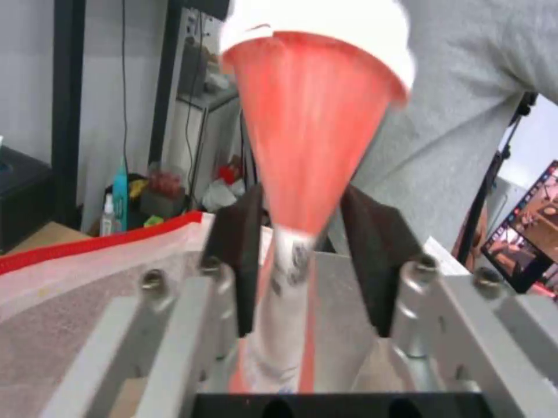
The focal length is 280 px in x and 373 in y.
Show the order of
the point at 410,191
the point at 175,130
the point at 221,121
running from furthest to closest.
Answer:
the point at 221,121, the point at 175,130, the point at 410,191

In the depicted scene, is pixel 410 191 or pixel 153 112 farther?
pixel 153 112

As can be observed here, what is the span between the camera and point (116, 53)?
0.853 meters

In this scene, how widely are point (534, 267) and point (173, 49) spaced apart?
5.470 ft

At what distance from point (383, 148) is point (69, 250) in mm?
636

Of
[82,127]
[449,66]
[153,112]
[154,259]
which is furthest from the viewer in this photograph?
[153,112]

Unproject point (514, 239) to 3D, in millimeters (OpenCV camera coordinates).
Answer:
(1128, 120, 1347)

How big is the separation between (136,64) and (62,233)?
556mm

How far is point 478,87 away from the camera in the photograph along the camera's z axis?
551mm

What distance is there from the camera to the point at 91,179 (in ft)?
2.924

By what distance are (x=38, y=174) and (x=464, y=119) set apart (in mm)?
844

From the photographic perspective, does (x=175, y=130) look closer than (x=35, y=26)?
No

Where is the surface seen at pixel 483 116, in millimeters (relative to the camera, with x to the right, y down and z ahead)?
(411, -136, 566)

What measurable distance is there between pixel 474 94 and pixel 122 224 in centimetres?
98.5

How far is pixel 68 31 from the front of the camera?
602 mm

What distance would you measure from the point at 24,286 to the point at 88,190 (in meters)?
0.871

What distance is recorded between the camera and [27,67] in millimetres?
629

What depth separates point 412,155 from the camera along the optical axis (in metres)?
0.622

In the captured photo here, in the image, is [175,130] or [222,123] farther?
[222,123]

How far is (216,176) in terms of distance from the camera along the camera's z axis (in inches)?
93.46

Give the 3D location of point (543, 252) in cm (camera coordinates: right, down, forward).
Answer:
(111.8, 14.7, 119.2)

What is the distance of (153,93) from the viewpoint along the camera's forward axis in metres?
1.123

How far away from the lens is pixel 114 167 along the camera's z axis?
1.001 metres
